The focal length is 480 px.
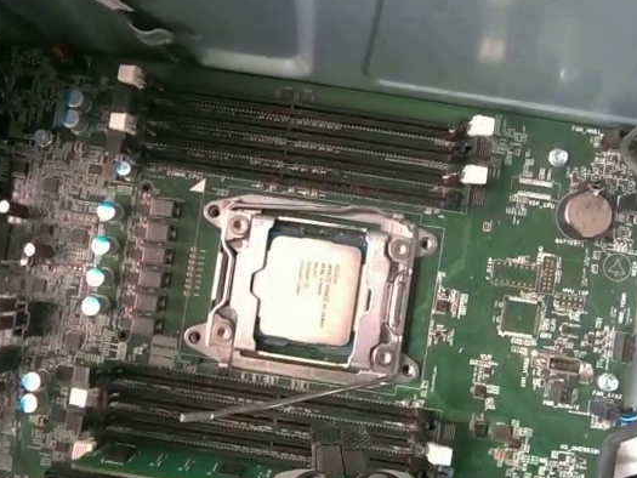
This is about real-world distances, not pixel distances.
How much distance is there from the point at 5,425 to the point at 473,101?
254 millimetres

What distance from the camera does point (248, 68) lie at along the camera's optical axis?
221 millimetres

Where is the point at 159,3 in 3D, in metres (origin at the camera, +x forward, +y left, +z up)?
(0.180, 0.059, 0.087)

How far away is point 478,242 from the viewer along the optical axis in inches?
8.44

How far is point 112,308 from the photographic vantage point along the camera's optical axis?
0.212m

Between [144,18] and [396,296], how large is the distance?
0.152m

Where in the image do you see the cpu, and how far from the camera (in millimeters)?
[310, 291], 204 millimeters

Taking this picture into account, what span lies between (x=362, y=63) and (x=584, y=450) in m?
0.193

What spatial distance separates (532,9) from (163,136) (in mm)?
150

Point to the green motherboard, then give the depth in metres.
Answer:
(518, 368), 0.210 metres

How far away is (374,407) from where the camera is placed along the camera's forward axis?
20.6 centimetres

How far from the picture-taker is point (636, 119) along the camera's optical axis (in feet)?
0.689

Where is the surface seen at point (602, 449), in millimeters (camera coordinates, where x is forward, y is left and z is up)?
(197, -119, -88)

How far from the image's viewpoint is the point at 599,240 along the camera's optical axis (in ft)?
0.704

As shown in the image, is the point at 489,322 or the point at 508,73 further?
the point at 489,322

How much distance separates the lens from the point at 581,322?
0.696 ft

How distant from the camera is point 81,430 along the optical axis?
190mm

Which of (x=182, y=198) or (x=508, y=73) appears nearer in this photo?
(x=508, y=73)

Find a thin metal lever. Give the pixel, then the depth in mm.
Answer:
[251, 407], 206 mm
